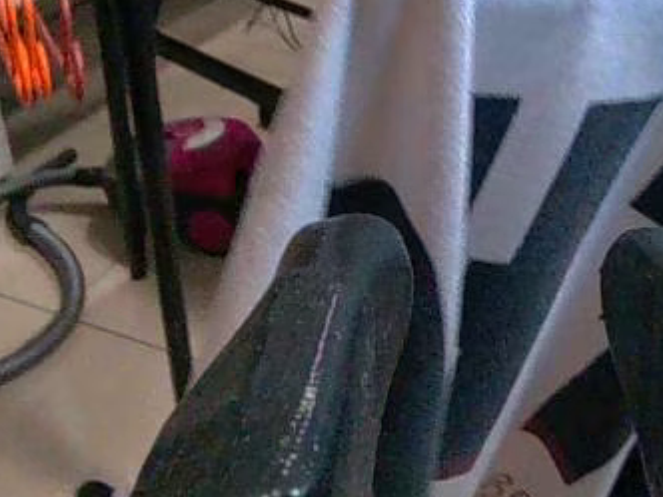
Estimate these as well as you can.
The distance between the lens and the spot at pixel <652, 452> is 8.6cm.
The estimated distance from the spot at pixel <68, 476> to the spot at pixel <256, 316> is 104.3cm.
Measured from the camera, the spot at pixel <348, 254> is 8.8cm away.
The depth at the spot at pixel <256, 316> is 7.7cm.
In camera coordinates, the spot at pixel <310, 408> has a depth of 6.6cm.
From the viewpoint, the spot at pixel <68, 476> is farther than the spot at pixel <652, 256> by approximately 95.7cm.
The spot at pixel <284, 372> is at a depth of 6.9cm.
The direct distance between the spot at pixel <652, 256> and the spot at pixel <310, 408> works out to 4.1cm.
